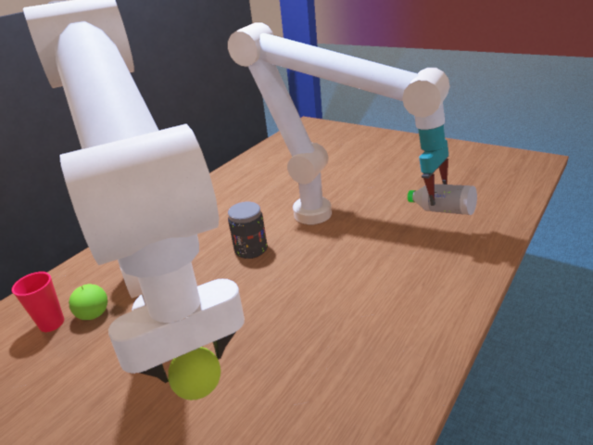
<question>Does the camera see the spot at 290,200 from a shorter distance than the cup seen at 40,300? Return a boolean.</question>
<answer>false</answer>
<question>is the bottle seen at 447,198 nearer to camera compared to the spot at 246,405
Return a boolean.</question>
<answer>false</answer>
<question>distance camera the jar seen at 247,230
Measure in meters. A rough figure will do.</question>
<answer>1.12 m</answer>
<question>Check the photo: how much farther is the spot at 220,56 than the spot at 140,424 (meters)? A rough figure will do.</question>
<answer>0.99 m</answer>
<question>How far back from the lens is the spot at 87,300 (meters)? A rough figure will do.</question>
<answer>1.00 m</answer>
